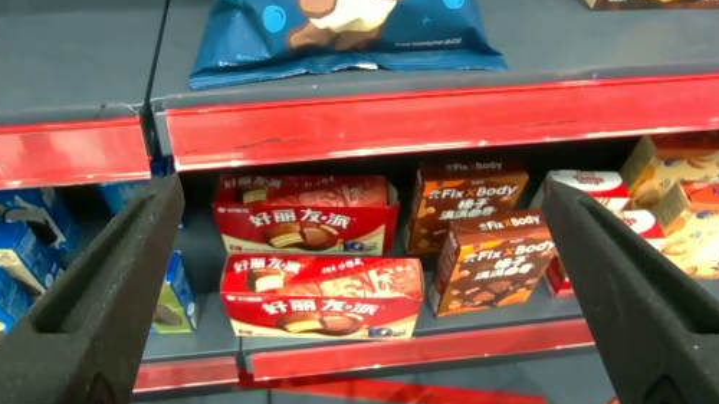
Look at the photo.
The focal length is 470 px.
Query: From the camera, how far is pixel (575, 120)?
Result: Around 0.367 m.
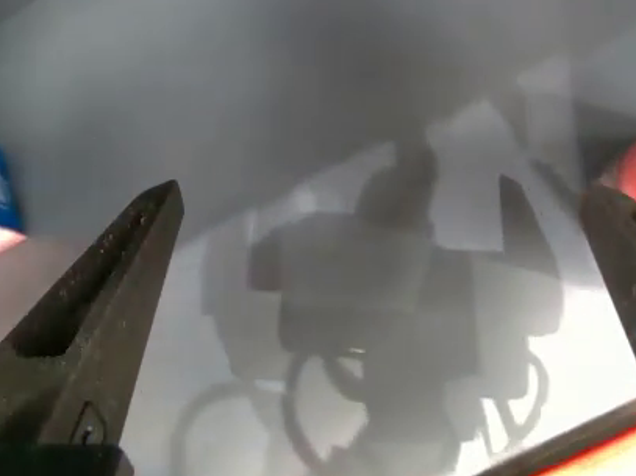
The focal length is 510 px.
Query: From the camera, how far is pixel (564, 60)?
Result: Around 0.201 m.
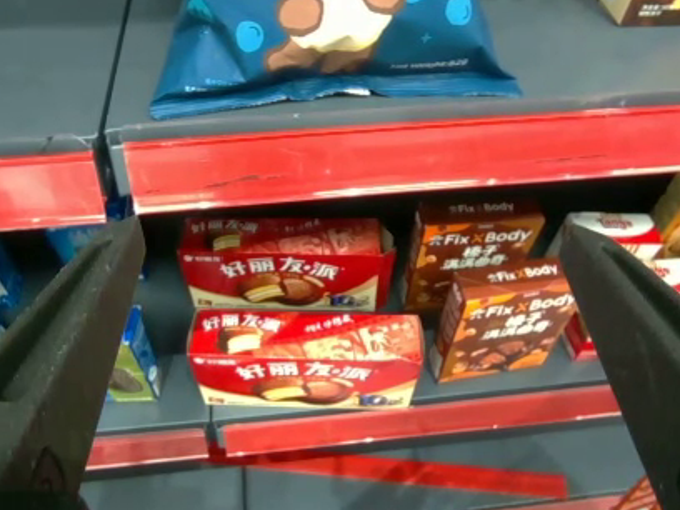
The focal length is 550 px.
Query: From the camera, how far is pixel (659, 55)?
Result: Around 0.386 m.
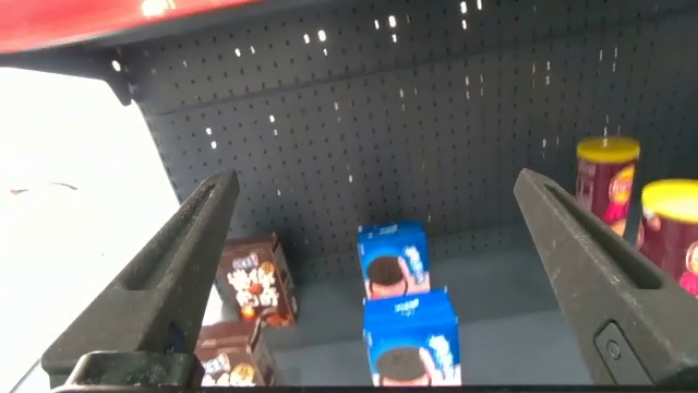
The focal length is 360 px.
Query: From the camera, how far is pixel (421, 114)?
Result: Around 0.565 m.
